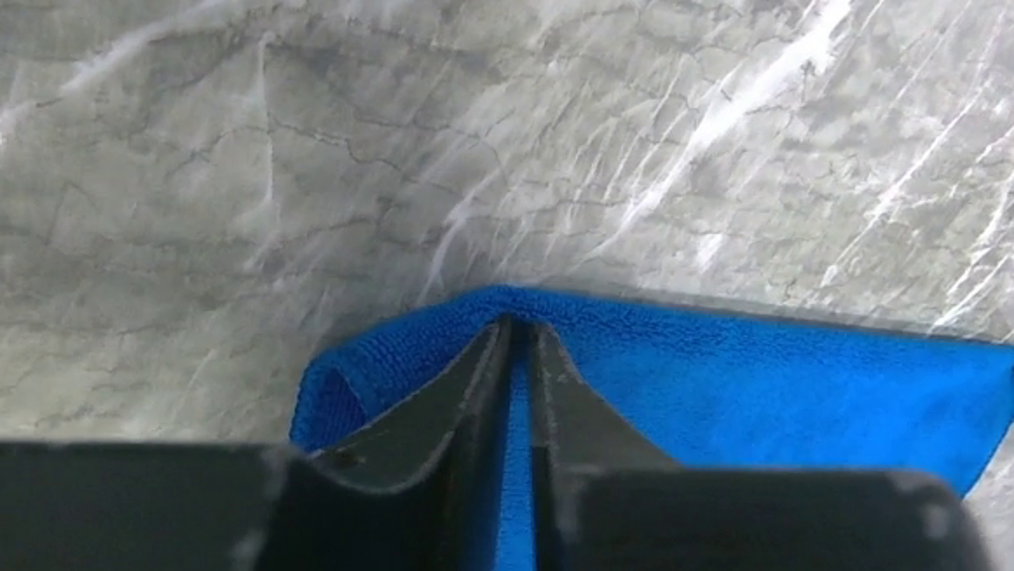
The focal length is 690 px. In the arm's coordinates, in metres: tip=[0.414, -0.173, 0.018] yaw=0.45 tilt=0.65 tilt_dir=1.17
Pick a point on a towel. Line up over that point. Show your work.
Towel: pixel (774, 388)
Going straight down, the gripper lands at: (504, 320)
Error right in the picture: about 0.089 m
Error up in the picture: about -0.050 m
Picture right, in the arm's axes = (cos(yaw), sin(yaw)) = (cos(0.45), sin(0.45)) = (0.900, 0.435)
Picture up, in the arm's axes = (-sin(yaw), cos(yaw)) = (-0.435, 0.900)
Move = error right * picture right + error up * picture up = 0.089 * (0.900, 0.435) + (-0.050) * (-0.435, 0.900) = (0.102, -0.006) m
Target = tip + move = (0.414, -0.173) + (0.102, -0.006) = (0.516, -0.179) m
Distance to move = sqrt(0.102^2 + (-0.006)^2) = 0.102 m
Already lined up (within 0.02 m)? 0.102 >= 0.02, so no
